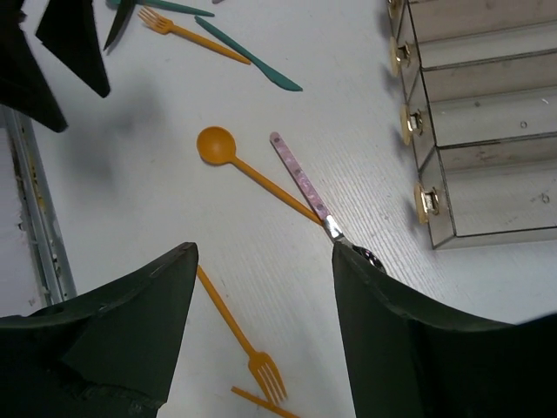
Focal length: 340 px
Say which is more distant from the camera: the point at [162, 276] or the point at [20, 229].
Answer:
the point at [20, 229]
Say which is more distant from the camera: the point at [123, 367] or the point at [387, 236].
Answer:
the point at [387, 236]
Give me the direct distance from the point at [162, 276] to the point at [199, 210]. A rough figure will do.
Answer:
approx. 28 cm
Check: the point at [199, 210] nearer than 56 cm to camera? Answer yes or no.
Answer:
yes
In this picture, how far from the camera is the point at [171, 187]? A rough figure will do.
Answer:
approx. 39 cm
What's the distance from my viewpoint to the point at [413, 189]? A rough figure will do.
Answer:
approx. 35 cm
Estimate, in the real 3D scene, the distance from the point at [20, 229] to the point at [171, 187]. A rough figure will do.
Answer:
approx. 19 cm
